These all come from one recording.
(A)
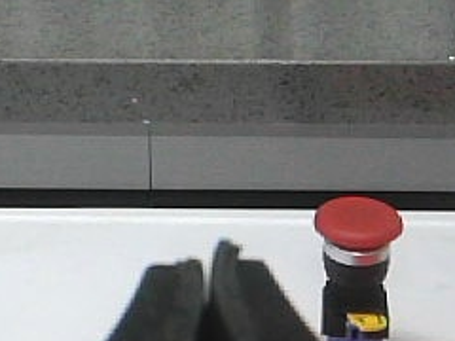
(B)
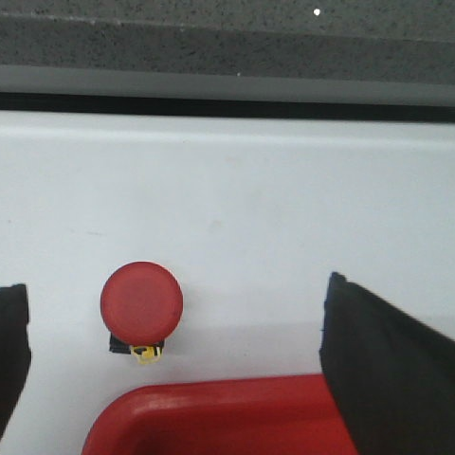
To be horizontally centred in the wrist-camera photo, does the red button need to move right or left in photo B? Right.
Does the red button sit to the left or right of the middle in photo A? Right.
